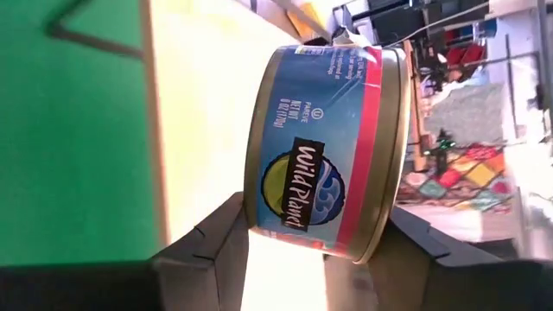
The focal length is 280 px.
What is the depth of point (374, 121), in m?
0.078
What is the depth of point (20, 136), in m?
0.224
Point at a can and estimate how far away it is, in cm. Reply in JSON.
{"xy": [327, 142], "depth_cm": 7.9}
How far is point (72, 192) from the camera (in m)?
0.253
